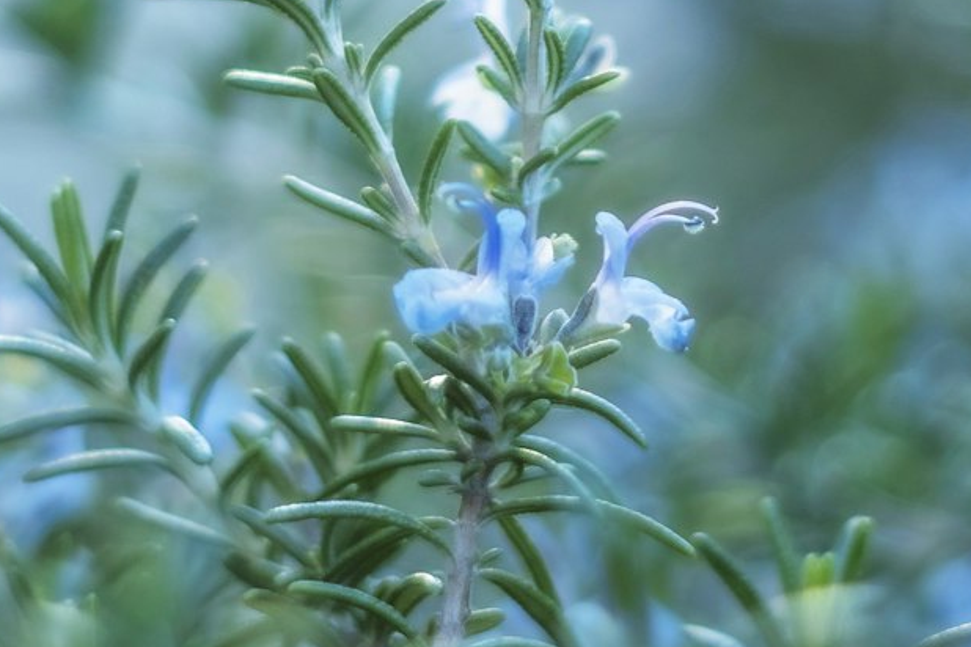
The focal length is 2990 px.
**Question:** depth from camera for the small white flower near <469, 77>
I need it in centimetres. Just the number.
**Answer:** 34

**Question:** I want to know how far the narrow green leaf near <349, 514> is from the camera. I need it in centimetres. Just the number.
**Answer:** 30

